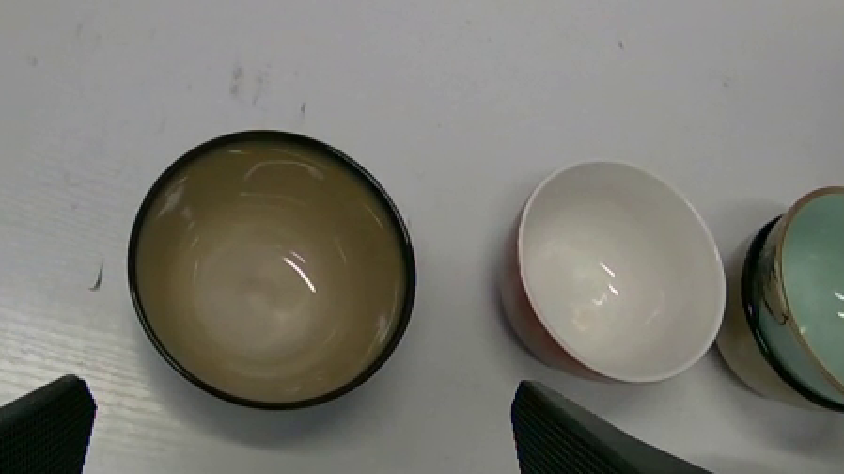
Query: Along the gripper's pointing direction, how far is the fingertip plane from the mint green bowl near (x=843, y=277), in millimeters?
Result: I'd say 198 mm.
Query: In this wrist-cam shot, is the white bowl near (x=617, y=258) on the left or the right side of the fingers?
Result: Hmm, right.
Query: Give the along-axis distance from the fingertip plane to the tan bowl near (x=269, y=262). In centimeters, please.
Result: Approximately 16.5 cm.
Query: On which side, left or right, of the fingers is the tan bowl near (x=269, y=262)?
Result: Left for the tan bowl near (x=269, y=262).
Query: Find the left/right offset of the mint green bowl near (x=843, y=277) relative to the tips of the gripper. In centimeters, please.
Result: Roughly 29.6 cm right.
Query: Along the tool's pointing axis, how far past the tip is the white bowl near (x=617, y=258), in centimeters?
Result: That'd be 20.1 cm.
